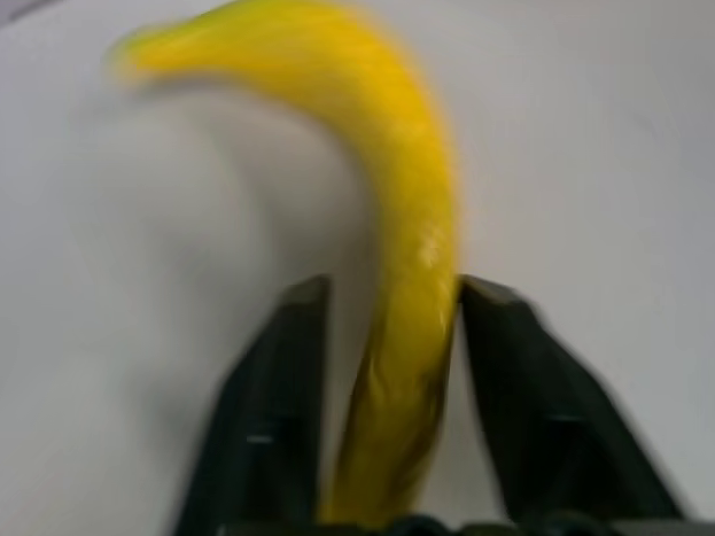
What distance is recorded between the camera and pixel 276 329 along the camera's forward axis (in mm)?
77

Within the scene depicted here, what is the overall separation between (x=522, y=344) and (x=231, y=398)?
0.155 ft

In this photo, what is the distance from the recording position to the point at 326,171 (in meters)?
0.136

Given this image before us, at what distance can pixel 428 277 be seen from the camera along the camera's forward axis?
0.090 meters

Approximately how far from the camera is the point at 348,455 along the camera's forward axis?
89 millimetres

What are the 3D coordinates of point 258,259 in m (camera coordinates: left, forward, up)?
(0.027, 0.124, 0.002)

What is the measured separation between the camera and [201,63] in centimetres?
14.2

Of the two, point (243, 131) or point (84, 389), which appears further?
point (243, 131)

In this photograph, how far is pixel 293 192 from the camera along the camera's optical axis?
0.134 metres

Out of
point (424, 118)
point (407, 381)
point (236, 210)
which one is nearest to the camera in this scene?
point (407, 381)

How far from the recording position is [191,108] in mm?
151

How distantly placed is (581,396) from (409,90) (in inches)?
3.10

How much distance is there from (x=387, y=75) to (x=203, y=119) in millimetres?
68

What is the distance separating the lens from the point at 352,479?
3.44 inches

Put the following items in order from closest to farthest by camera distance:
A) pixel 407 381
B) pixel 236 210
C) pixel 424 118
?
pixel 407 381
pixel 424 118
pixel 236 210

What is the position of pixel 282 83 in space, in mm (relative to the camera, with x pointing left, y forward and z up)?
(22, 133, 55)

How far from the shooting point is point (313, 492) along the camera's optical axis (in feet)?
0.240

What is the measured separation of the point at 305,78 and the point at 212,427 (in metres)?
0.097

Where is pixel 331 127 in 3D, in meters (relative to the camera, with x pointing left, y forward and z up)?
(0.008, 0.134, 0.041)

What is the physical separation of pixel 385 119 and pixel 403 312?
1.92 inches

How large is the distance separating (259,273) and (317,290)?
3.5 centimetres

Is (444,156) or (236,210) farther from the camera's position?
(236,210)

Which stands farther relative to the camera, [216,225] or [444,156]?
[216,225]
